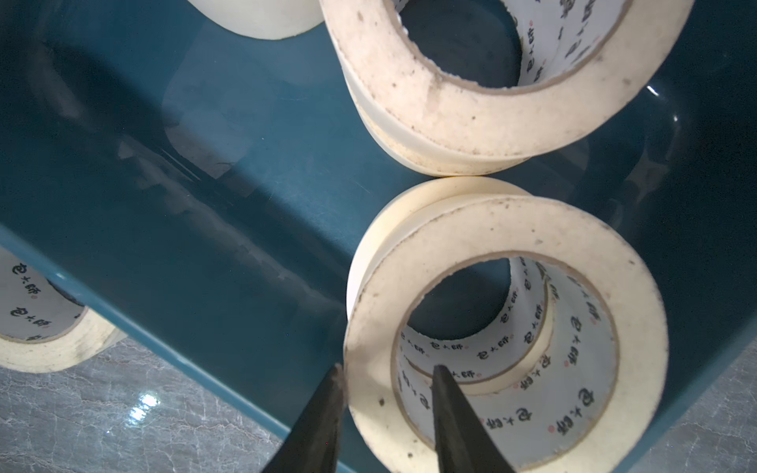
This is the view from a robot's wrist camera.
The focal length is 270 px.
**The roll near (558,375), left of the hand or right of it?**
right

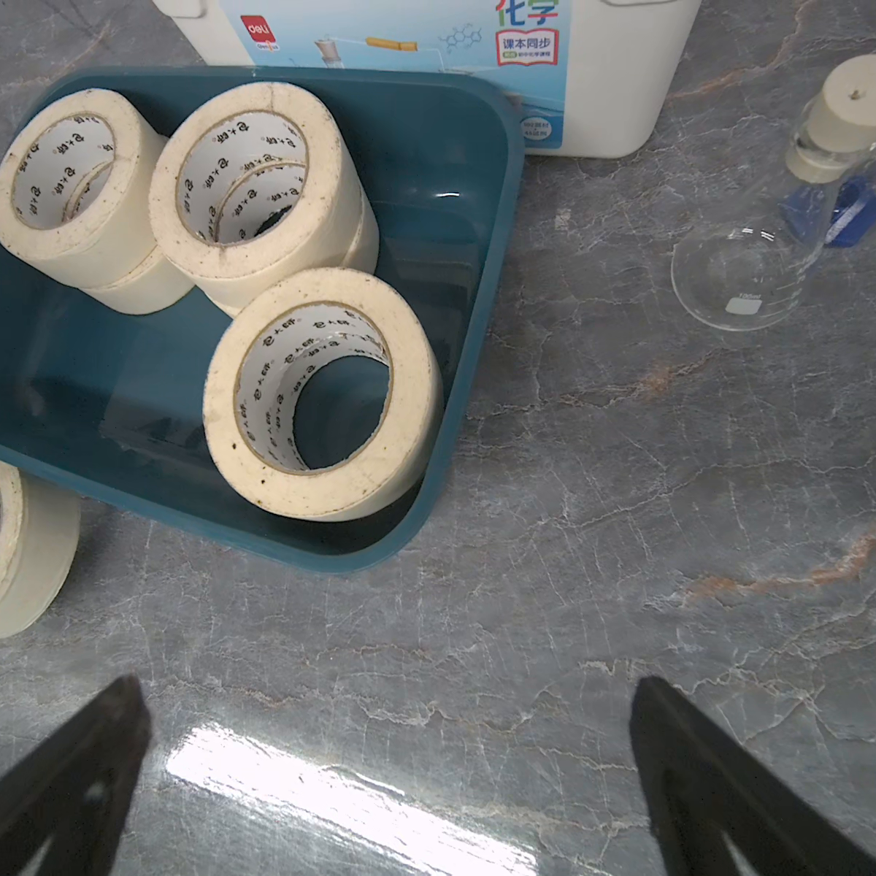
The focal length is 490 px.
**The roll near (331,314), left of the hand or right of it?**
left

